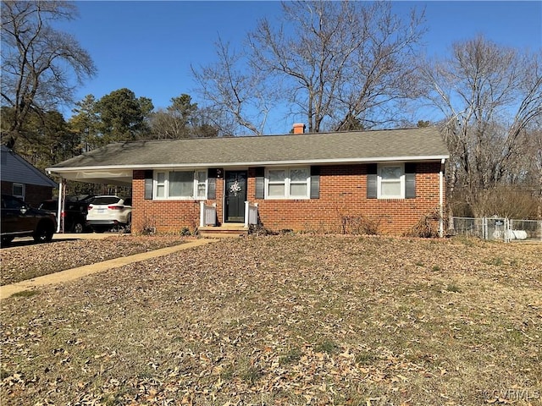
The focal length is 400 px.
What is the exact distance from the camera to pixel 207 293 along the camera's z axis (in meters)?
5.73

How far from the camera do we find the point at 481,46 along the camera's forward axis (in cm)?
2500

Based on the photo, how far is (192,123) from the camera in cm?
4284

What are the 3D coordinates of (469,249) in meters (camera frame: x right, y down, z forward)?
(4.88, 1.16, 9.80)

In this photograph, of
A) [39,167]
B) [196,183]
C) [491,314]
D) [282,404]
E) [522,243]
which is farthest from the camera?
[39,167]

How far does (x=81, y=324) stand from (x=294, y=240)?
7.41m

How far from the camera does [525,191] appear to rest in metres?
18.2

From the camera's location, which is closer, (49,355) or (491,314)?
(49,355)

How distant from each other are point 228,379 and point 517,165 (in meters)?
28.3

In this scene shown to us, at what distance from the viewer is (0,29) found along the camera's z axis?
26.8m

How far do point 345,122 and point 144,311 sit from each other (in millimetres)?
24514

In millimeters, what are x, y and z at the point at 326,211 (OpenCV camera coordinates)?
(1909, 306, 13711)

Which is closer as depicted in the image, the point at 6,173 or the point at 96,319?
the point at 96,319

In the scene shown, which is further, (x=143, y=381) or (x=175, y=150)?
(x=175, y=150)

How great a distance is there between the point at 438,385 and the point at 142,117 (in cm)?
4485

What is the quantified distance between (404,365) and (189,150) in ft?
45.8

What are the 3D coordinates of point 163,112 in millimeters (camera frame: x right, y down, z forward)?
(-11745, -9888, 43688)

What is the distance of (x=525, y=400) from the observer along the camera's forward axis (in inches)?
113

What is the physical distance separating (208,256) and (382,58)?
21.4 metres

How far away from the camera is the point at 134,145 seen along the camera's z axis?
18.5 m

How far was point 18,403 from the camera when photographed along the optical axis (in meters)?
3.09

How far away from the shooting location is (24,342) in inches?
164

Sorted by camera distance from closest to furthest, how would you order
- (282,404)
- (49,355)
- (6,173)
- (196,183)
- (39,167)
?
(282,404) < (49,355) < (196,183) < (6,173) < (39,167)
